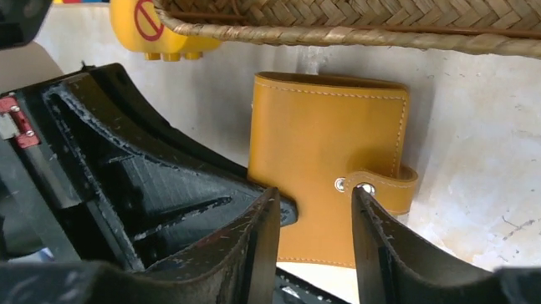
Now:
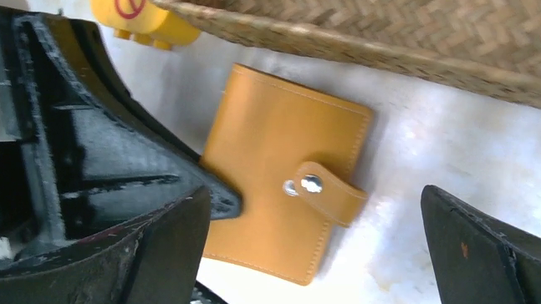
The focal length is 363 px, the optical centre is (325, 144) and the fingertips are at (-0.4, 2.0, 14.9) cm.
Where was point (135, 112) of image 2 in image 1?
[174, 143]
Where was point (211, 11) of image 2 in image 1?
[235, 30]
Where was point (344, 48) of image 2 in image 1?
[377, 42]
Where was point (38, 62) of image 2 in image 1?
[76, 127]
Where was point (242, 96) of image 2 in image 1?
[271, 109]
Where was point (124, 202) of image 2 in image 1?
[188, 230]
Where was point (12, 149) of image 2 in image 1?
[79, 210]
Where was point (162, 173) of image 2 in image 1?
[215, 196]
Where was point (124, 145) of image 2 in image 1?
[173, 180]
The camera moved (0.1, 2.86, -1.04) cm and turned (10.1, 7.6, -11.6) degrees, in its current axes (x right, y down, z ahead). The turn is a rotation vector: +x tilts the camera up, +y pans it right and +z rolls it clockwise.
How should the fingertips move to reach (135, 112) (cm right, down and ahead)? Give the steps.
In image 1: (174, 143)
Lens distortion: small
With the camera's turn undone = (174, 143) rotated by (-10.1, -7.6, 11.6) degrees = (109, 171)
Parallax in y = 171 - 112 = 59 px
Pixels from centre = 171 - 144 = 27 px
Depth = (focal length · move down - pixels from centre · move ahead) / parallax = (363 · 2.86 - 27 · (-1.04)) / 59 = (1038.18 - (-28.08)) / 59 = 1066.26 / 59 = 18.1 cm
Right of the camera = (x - centre x) · depth / focal length = (135 - 325) · 18.1 / 363 = -9.5 cm
Down from the camera = (y - centre y) · depth / focal length = (112 - 144) · 18.1 / 363 = -1.6 cm
From the fingertips = (right, down, depth) - fingertips = (-9.5, -1.6, 18.1) - (-0.4, 2.0, 14.9) = (-9.1, -3.6, 3.2) cm
Would the fingertips close on that exact spot? no
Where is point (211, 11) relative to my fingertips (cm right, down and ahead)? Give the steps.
In image 1: (235, 30)
Lens distortion: small
With the camera's turn undone = (235, 30) rotated by (-10.1, -7.6, 11.6) degrees = (206, 74)
Parallax in y = 74 - 11 = 63 px
Pixels from centre = 74 - 144 = -70 px
Depth = (focal length · move down - pixels from centre · move ahead) / parallax = (363 · 2.86 - (-70) · (-1.04)) / 63 = (1038.18 - 72.8) / 63 = 965.38 / 63 = 15.3 cm
Right of the camera = (x - centre x) · depth / focal length = (211 - 325) · 15.3 / 363 = -4.8 cm
Down from the camera = (y - centre y) · depth / focal length = (11 - 144) · 15.3 / 363 = -5.6 cm
From the fingertips = (right, down, depth) - fingertips = (-4.8, -5.6, 15.3) - (-0.4, 2.0, 14.9) = (-4.4, -7.6, 0.4) cm
Would the fingertips close on that exact spot? no
